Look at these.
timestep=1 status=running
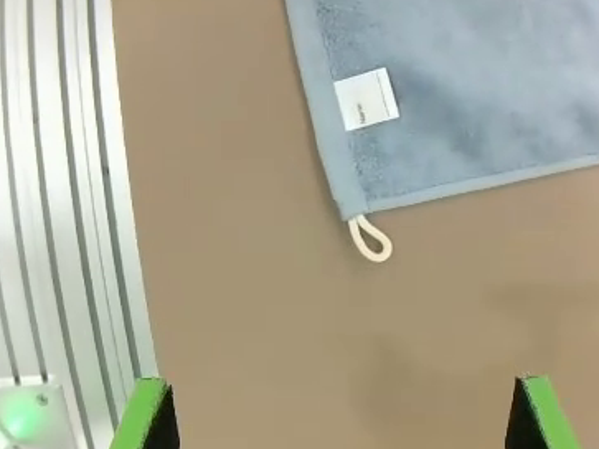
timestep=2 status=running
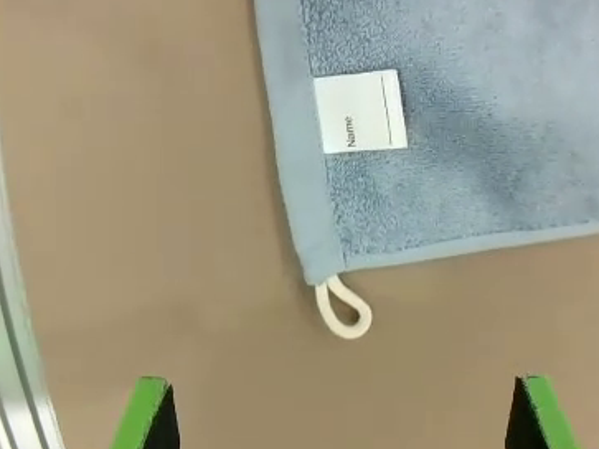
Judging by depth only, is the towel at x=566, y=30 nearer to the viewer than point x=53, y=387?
yes
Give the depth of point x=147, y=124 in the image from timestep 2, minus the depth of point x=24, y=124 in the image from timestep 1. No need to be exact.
-26cm
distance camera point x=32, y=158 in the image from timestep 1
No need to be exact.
49cm
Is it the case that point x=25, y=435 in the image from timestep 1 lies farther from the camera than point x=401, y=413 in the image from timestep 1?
yes
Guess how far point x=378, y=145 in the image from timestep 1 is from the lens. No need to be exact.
36cm
